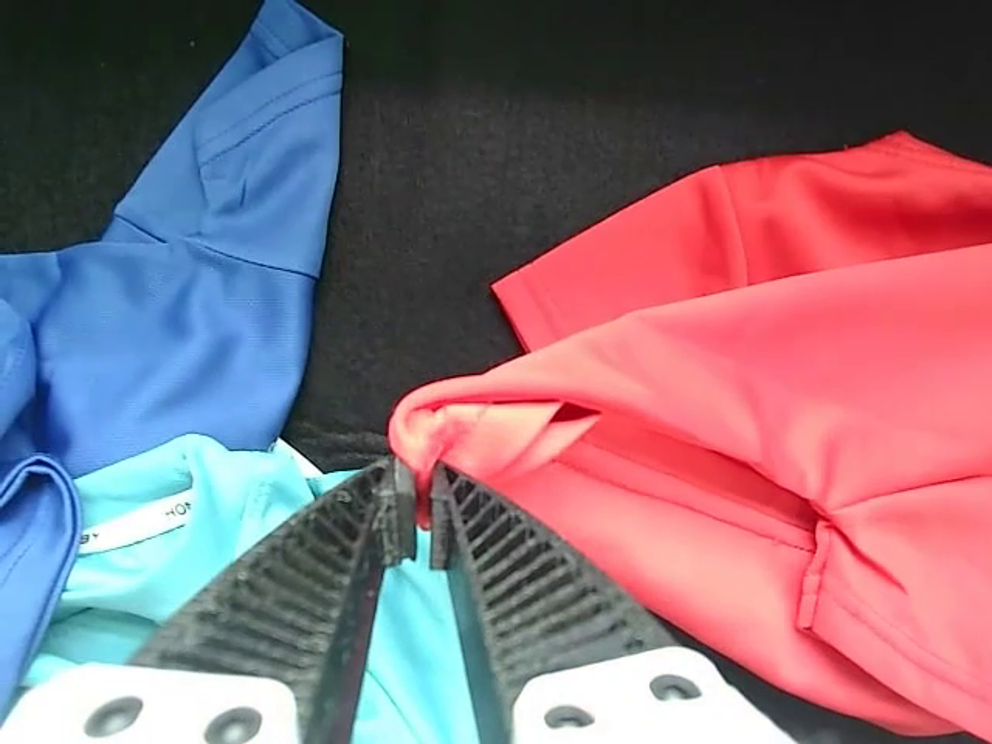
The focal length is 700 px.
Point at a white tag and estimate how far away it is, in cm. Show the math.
Pixel: (163, 515)
Endpoints: (79, 547), (190, 505)
Size in pixels = √((190 - 79)² + (547 - 505)²) = 119 px
Physical size ≈ 4.0 cm
Depth = focal length · physical size / size in pixels = 700 · 4.0 / 119 = 23.5 cm
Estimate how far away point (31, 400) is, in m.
0.26
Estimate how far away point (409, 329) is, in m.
0.27
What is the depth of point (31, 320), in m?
0.28
